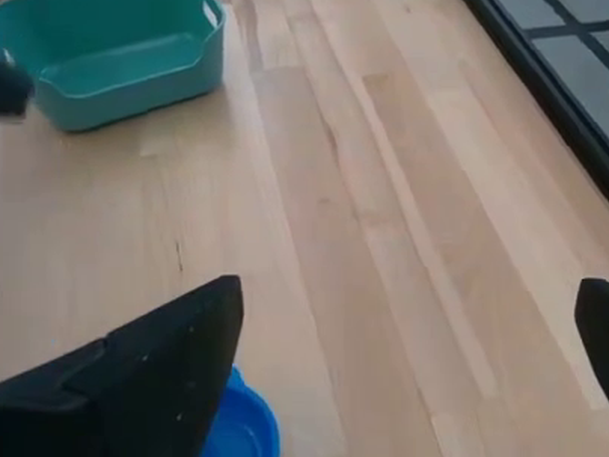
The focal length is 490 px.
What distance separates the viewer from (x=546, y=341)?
28.4 centimetres

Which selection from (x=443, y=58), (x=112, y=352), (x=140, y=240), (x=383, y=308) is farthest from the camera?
(x=443, y=58)

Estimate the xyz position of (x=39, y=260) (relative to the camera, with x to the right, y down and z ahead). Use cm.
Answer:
(-16.3, 2.0, 32.4)

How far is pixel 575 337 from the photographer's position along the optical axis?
0.285m

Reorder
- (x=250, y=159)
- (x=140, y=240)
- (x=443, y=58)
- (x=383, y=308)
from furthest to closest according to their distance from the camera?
(x=443, y=58) → (x=250, y=159) → (x=140, y=240) → (x=383, y=308)

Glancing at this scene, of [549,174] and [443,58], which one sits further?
[443,58]

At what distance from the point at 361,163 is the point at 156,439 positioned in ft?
1.012

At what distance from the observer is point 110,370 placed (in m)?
0.069

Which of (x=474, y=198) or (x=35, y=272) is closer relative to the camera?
(x=35, y=272)

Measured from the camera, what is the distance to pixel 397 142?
0.380 metres

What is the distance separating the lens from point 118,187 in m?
0.357

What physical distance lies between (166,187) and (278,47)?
0.182 m

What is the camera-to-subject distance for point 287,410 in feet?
0.877

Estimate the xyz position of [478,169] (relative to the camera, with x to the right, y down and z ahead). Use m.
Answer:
(0.135, -0.046, 0.363)

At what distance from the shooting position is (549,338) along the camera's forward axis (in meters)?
0.285

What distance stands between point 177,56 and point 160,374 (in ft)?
1.336

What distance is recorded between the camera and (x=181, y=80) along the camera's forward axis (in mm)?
384

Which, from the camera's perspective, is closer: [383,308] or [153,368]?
[153,368]

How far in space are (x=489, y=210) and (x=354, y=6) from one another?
27.2 cm

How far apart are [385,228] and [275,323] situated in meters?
0.100

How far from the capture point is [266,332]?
29.4 cm

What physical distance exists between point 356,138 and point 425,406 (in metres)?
0.209

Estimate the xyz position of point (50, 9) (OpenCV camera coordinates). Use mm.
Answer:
(-195, -170, 398)
